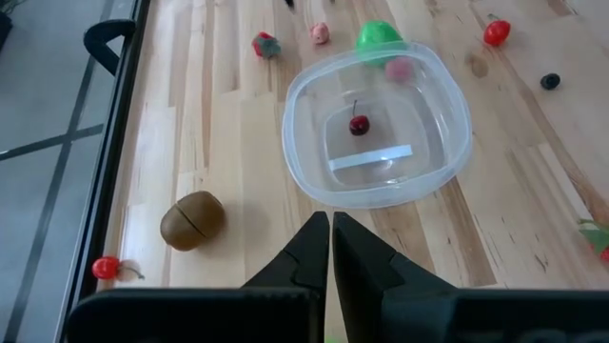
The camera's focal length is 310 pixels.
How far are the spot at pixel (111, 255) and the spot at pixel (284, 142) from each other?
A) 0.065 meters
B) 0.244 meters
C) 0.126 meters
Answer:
B
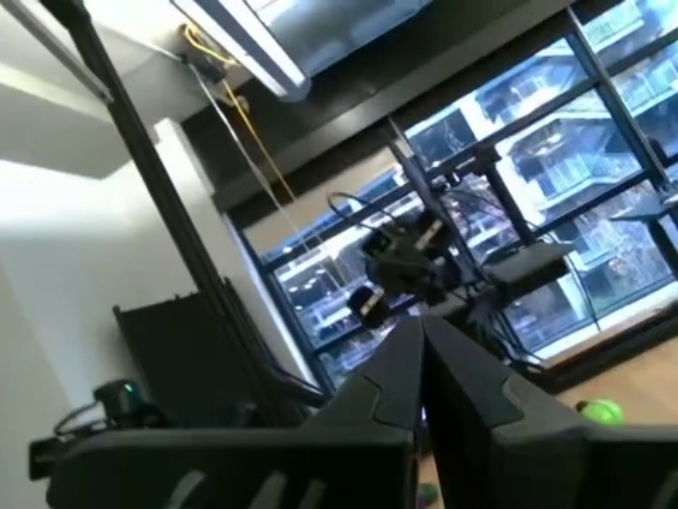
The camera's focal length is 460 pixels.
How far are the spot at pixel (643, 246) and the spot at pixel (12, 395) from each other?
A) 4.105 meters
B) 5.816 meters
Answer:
A
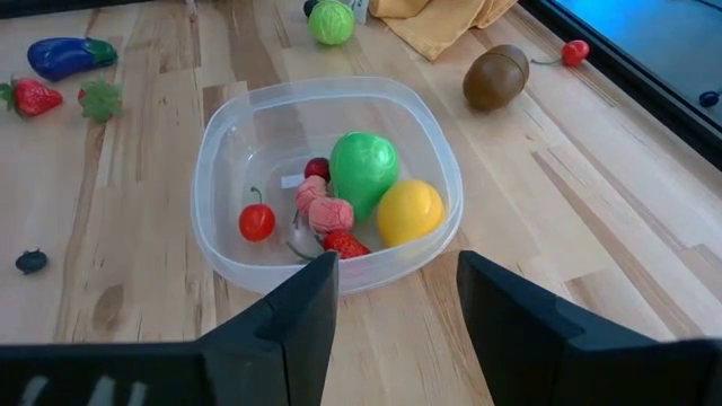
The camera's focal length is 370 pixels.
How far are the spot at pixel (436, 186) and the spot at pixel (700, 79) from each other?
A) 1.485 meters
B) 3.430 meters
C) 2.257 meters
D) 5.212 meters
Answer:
C
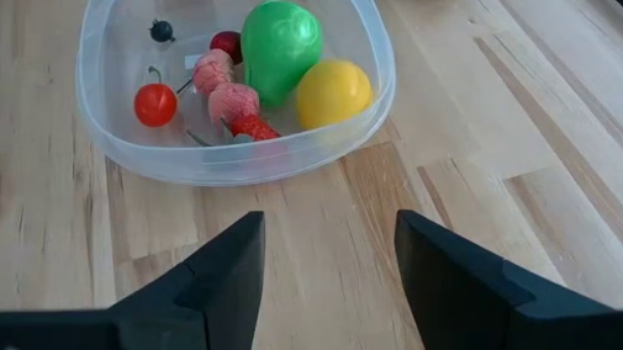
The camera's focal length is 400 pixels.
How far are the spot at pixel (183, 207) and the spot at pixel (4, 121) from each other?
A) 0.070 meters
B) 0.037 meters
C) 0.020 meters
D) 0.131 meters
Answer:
D
